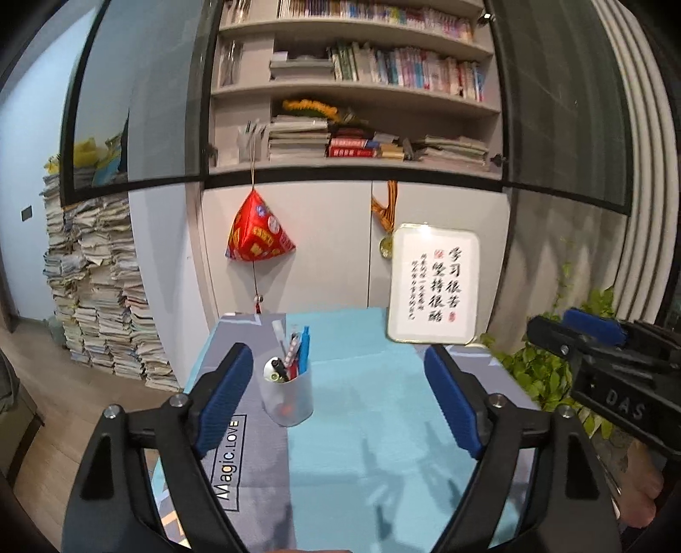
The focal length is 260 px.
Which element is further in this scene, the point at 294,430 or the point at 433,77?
the point at 433,77

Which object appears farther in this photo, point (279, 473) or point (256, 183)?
point (256, 183)

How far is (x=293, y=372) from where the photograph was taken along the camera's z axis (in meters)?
0.323

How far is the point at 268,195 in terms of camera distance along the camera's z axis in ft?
2.313

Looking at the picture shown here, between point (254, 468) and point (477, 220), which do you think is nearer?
point (254, 468)

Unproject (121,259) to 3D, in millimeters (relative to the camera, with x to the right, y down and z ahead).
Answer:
(-837, -70, 726)

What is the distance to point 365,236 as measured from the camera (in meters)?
0.785

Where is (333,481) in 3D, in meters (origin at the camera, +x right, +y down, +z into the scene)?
(-0.010, 0.243, 0.241)

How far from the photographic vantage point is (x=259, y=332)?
544 mm

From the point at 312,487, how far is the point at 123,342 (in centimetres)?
115.4

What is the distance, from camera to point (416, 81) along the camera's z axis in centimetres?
73.7

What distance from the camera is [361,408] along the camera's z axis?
35.8 centimetres

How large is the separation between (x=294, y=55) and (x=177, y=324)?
1102 mm

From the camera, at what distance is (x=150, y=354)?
0.878 meters

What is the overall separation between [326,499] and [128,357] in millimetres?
1214

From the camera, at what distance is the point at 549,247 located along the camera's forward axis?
680 millimetres

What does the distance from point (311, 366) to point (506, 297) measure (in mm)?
898

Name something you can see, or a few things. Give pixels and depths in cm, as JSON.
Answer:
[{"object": "pens", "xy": [298, 351], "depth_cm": 32.5}, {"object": "pen cup", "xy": [287, 394], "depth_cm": 29.8}]
